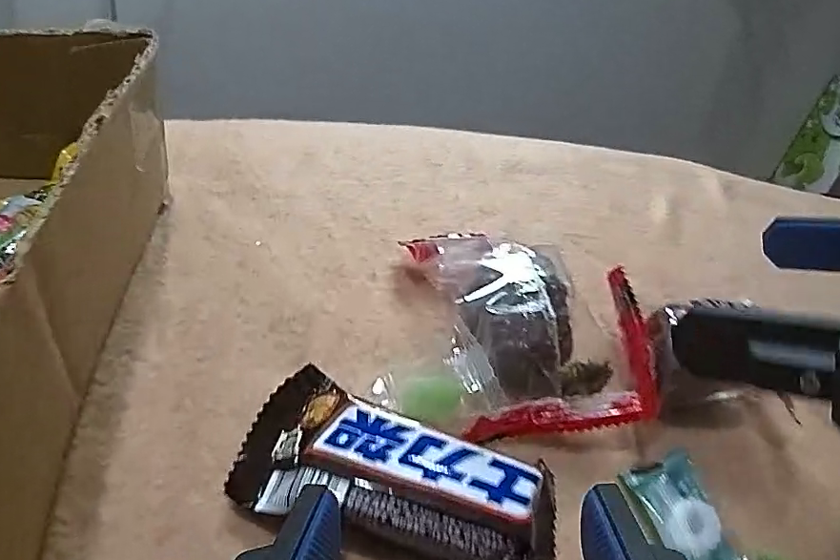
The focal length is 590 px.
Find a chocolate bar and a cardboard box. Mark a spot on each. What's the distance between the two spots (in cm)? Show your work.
Chocolate bar: at (480, 511), depth ≈ 13.0 cm
Cardboard box: at (34, 93), depth ≈ 15.4 cm
Gap in the image plane ≈ 20.2 cm
Depth gap = 15.4 - 13.0 = 2.4 cm
Distance = sqrt(gap in the image plane^2 + depth gap^2) = sqrt(20.2^2 + 2.4^2) = 20.3 cm
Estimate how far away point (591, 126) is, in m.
0.724
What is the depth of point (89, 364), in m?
0.135
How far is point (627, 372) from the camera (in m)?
0.176
